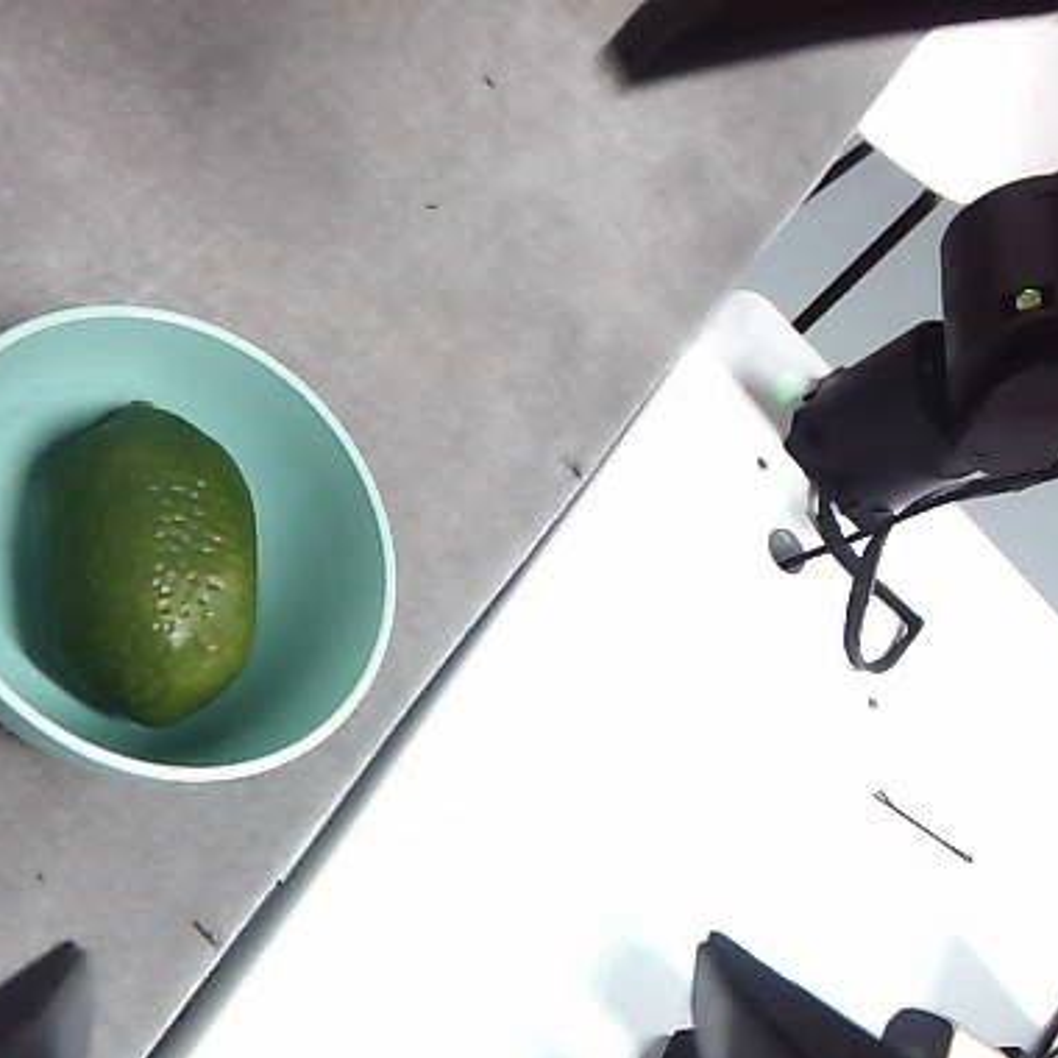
Input: How wide must the gripper open to fit around the avocado seen at column 137, row 566? Use inches. Roughly is fine.
Output: 2 in.
Input: What's the range from the camera to the avocado seen at column 137, row 566? Use inches. Roughly is fine.
Output: 12 in.
Input: Sanity check: how long is the avocado seen at column 137, row 566 really? Use inches. Roughly is fine.
Output: 3 in.
